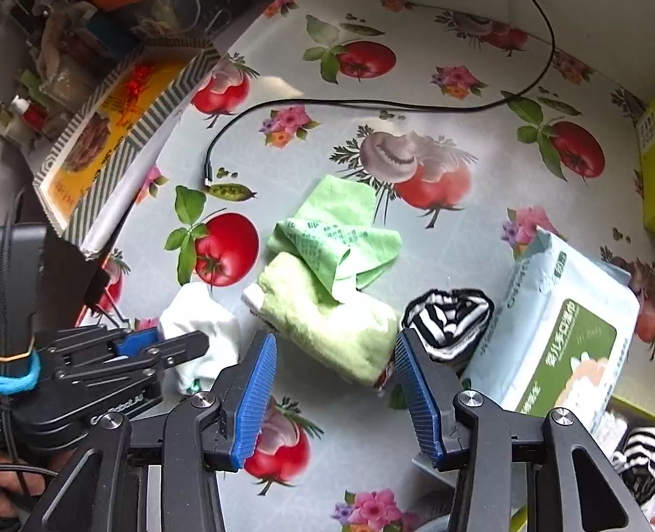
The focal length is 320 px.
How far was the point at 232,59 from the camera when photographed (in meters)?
0.287

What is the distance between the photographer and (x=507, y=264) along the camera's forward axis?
8.58 inches

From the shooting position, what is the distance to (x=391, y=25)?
31.0 cm

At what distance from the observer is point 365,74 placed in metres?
0.296

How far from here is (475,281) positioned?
22.0cm

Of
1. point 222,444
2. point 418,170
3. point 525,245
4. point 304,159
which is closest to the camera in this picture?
point 222,444

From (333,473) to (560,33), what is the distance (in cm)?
51.1

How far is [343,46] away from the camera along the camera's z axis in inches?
12.19

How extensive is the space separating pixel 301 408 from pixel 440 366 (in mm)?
157

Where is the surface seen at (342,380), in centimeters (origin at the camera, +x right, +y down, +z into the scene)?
(1.1, 8.3, 22.3)

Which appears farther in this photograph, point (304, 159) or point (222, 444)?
point (304, 159)

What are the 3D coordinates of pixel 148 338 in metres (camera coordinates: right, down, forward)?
(-0.127, 0.053, 0.198)

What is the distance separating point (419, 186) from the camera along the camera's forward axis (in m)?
0.249

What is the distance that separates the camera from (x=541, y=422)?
0.068 meters

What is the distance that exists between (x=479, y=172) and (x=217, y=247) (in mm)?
239

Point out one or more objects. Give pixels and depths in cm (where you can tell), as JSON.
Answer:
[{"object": "folded light-green towel", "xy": [329, 318], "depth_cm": 20.2}, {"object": "black-and-white striped sock roll", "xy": [448, 318], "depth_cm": 18.6}, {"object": "thin green cloth", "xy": [334, 235]}, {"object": "black cable", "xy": [385, 104]}]

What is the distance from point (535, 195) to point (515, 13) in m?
0.249

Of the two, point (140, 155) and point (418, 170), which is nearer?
point (418, 170)
